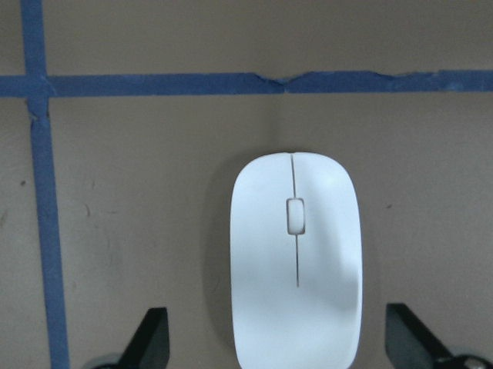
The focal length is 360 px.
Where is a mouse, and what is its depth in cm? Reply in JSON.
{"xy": [296, 263], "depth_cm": 15.3}
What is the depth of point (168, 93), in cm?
16.7
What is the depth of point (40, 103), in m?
0.168
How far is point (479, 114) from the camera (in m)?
0.168
